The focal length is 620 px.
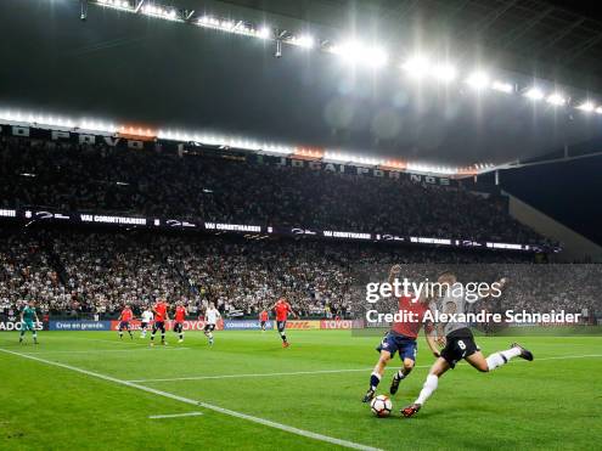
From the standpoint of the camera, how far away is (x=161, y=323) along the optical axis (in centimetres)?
2748

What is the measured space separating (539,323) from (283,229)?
22833 millimetres

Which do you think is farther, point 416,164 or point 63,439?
point 416,164

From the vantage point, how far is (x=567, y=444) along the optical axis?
731 cm

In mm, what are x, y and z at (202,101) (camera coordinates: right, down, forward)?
(-7293, -9179, 45352)

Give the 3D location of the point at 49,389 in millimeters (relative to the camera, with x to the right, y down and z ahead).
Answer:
(-4963, 3237, 12004)

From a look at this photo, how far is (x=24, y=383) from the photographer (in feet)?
42.2

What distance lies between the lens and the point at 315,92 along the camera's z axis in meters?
42.8

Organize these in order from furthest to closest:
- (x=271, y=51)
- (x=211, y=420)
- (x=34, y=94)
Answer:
(x=34, y=94), (x=271, y=51), (x=211, y=420)

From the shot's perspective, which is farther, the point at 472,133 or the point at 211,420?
the point at 472,133

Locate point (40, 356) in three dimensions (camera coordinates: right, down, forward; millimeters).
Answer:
(-8558, 4318, 20012)

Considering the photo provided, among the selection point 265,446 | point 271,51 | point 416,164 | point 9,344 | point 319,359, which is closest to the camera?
point 265,446

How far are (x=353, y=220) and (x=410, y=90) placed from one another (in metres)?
22.5

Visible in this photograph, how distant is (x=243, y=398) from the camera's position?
431 inches

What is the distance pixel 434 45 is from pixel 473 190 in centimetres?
5001

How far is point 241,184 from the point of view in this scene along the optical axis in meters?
60.8

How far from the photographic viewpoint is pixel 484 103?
46.2m

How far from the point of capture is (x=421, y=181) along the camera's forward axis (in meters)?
75.5

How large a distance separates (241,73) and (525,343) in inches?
909

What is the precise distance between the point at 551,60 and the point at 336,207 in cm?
3535

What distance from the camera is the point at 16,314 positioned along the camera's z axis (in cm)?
4060

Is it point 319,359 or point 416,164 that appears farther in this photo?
point 416,164

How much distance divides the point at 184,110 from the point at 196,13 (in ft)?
68.1
